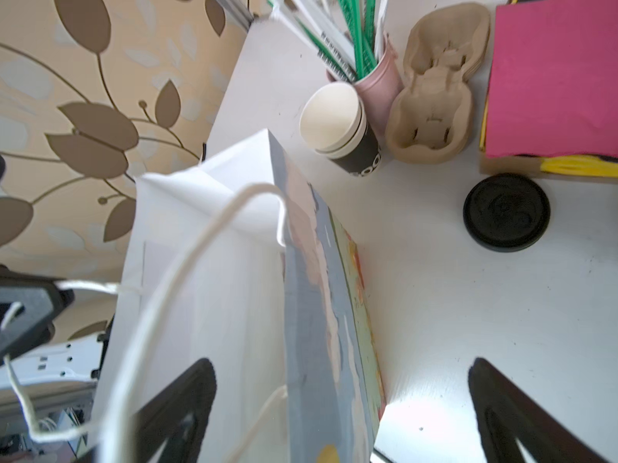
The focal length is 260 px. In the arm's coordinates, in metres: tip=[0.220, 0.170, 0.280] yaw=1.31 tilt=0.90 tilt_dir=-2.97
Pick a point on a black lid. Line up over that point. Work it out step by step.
Black lid: at (506, 205)
Where the gripper would land: (441, 334)
Error right in the image ≈ 0.091 m
Error up in the image ≈ 0.134 m
Image right, in the arm's axes = (cos(yaw), sin(yaw)) = (cos(1.31), sin(1.31)) = (0.258, 0.966)
Image up, in the arm's axes = (-sin(yaw), cos(yaw)) = (-0.966, 0.258)
Move = error right * image right + error up * image up = 0.091 * (0.258, 0.966) + 0.134 * (-0.966, 0.258) = (-0.106, 0.122) m
Goal = tip + move = (0.220, 0.170) + (-0.106, 0.122) = (0.114, 0.292) m
Length of the move = sqrt((-0.106)^2 + 0.122^2) = 0.162 m
Lined up to begin with (within 0.02 m)? 0.162 >= 0.02, so no
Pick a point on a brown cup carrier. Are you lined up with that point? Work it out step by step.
Brown cup carrier: at (429, 127)
Where the gripper would land: (441, 334)
Error right in the image ≈ 0.019 m (measured in the arm's xy plane; from this camera angle, the point appears left of the landing spot)
Error up in the image ≈ 0.263 m
Image right, in the arm's axes = (cos(yaw), sin(yaw)) = (cos(1.31), sin(1.31)) = (0.258, 0.966)
Image up, in the arm's axes = (-sin(yaw), cos(yaw)) = (-0.966, 0.258)
Move = error right * image right + error up * image up = 0.019 * (0.258, 0.966) + 0.263 * (-0.966, 0.258) = (-0.249, 0.086) m
Goal = tip + move = (0.220, 0.170) + (-0.249, 0.086) = (-0.029, 0.256) m
Length of the move = sqrt((-0.249)^2 + 0.086^2) = 0.263 m
Lined up (within 0.02 m)? 0.263 >= 0.02, so no
